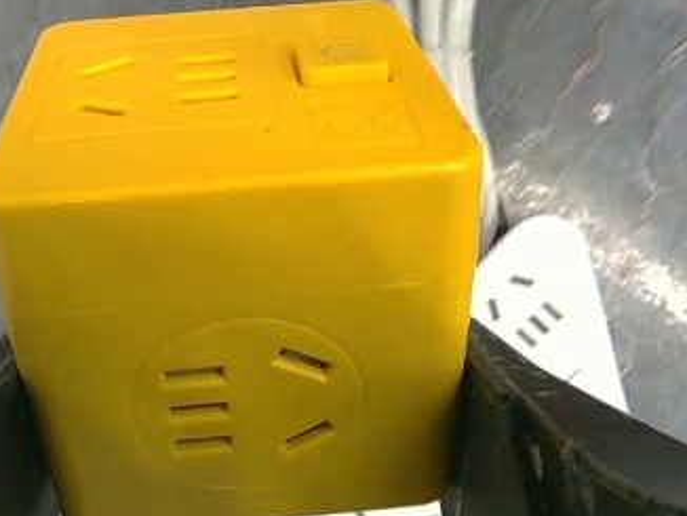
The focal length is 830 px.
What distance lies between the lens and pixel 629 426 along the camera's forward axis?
0.313ft

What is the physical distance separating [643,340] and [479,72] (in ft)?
0.395

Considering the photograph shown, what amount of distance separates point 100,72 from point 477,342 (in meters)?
0.067

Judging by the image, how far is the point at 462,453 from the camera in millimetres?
127

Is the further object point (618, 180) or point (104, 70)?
point (618, 180)

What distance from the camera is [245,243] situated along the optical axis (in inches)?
3.74

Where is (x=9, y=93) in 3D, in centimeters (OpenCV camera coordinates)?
(-13.7, -6.7, 32.4)

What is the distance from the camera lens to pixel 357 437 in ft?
0.379

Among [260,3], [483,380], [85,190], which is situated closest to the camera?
[85,190]

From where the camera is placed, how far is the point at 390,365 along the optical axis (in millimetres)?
109

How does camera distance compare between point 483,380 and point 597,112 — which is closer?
point 483,380

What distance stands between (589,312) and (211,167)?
0.723 ft

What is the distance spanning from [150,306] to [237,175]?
0.065 ft

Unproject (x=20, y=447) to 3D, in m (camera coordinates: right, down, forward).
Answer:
(-0.043, 0.025, 0.106)

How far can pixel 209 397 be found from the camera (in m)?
0.107

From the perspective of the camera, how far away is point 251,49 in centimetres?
11.9

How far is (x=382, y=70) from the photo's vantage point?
4.33 inches

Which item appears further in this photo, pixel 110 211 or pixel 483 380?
pixel 483 380

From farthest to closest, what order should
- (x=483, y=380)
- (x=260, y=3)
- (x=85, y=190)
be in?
(x=260, y=3) > (x=483, y=380) > (x=85, y=190)

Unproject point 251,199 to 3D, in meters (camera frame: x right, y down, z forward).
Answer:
(-0.010, -0.007, 0.092)

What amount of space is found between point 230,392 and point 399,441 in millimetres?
26

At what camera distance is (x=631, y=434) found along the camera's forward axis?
9.2 centimetres

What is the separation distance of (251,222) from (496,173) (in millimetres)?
245
